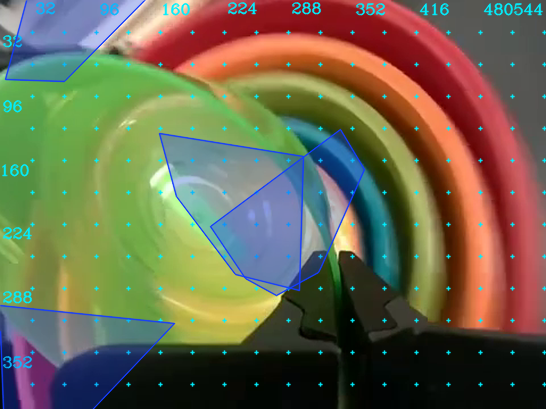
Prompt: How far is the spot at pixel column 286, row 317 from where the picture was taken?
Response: About 0.066 m.

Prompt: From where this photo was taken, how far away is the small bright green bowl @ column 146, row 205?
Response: About 0.135 m.

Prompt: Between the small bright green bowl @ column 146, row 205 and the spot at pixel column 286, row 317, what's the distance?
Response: About 0.087 m.

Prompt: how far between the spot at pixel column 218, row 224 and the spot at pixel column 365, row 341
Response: About 0.078 m.

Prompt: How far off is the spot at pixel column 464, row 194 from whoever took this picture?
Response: About 0.142 m.

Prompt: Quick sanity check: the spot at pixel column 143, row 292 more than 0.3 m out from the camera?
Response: No.

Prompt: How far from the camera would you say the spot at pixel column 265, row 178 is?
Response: About 0.122 m.

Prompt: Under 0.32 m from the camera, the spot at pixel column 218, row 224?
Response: Yes.

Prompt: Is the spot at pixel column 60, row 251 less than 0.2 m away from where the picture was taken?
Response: Yes.

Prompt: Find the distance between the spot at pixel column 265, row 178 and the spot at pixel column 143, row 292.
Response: About 0.067 m.

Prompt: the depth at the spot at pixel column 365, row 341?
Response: About 0.062 m.

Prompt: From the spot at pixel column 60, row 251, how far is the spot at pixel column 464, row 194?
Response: About 0.157 m.

